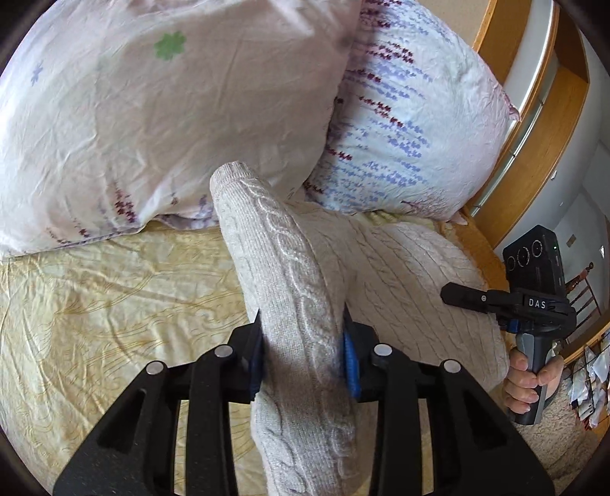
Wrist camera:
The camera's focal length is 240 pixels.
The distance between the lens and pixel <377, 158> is 30.6 cm.
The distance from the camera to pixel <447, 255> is 20.5 cm.
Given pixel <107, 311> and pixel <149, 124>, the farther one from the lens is pixel <107, 311>.
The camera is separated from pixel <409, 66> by 21.5 cm.
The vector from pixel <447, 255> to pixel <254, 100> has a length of 23.4 cm.
